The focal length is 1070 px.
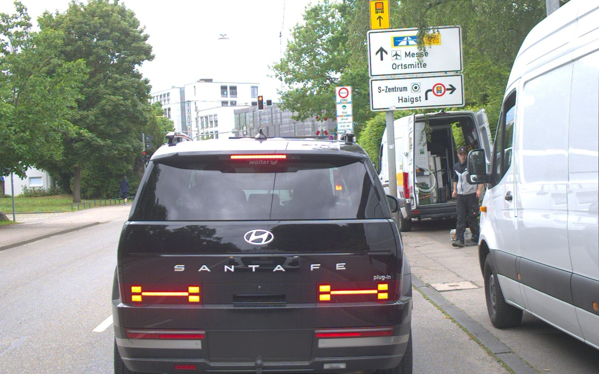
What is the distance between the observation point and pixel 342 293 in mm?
6013

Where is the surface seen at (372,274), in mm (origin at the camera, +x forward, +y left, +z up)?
(5971, -418, -508)

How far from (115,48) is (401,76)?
124 feet

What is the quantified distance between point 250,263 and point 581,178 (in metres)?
2.20

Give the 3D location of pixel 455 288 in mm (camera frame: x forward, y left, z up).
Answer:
(13260, -1960, -1299)

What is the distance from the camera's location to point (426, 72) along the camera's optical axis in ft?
74.9

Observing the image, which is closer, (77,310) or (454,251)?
(77,310)

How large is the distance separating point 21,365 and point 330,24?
55.8 metres

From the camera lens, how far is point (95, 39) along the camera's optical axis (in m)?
58.4

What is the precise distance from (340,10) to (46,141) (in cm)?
3109

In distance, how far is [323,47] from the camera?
61926 mm

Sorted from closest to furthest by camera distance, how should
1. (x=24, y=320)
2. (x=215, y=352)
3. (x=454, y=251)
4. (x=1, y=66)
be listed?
(x=215, y=352) < (x=24, y=320) < (x=454, y=251) < (x=1, y=66)

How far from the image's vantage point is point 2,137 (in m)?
32.4

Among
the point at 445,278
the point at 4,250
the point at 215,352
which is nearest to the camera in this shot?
the point at 215,352

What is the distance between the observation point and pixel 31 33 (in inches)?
1366

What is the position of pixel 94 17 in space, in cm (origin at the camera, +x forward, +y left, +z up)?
(5969, 1136, 917)

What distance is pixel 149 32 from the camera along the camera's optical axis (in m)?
59.8

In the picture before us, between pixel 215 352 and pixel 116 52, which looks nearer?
pixel 215 352

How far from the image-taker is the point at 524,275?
8469 mm

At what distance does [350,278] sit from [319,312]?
26 centimetres

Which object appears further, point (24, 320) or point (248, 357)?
point (24, 320)

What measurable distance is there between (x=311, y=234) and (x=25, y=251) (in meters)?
19.4

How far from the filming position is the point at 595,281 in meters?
6.49
